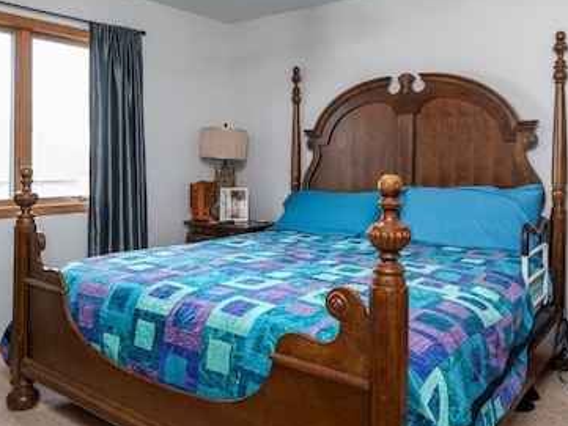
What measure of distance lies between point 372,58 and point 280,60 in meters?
0.89

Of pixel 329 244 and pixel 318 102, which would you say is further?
pixel 318 102

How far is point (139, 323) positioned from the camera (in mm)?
1977

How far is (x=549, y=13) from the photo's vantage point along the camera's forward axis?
3.20 metres

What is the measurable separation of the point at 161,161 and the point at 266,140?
93 centimetres

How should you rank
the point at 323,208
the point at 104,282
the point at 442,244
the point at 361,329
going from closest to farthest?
the point at 361,329 < the point at 104,282 < the point at 442,244 < the point at 323,208

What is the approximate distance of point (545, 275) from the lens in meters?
2.92

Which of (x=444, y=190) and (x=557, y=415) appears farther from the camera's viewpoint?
(x=444, y=190)

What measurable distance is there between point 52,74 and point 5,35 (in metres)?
0.37

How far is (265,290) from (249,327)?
305 mm

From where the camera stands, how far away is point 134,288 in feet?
6.81

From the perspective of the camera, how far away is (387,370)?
1.33 m

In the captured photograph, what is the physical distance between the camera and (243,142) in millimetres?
4435

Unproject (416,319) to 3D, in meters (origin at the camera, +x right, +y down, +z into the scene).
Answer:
(0.41, 0.33, 1.67)

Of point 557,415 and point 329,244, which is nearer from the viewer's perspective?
point 557,415

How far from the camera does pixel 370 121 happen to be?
3.85m

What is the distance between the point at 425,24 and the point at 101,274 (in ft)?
9.10

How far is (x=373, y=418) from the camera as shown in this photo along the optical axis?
1361 mm

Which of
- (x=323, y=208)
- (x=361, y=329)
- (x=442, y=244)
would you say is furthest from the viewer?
(x=323, y=208)

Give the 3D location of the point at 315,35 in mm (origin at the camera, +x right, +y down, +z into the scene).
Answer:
(255, -1452, 4233)

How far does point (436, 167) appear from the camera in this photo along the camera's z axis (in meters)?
3.58

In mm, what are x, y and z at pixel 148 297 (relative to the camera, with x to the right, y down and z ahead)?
(-509, 316, 1994)

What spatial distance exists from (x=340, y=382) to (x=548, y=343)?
71.2 inches
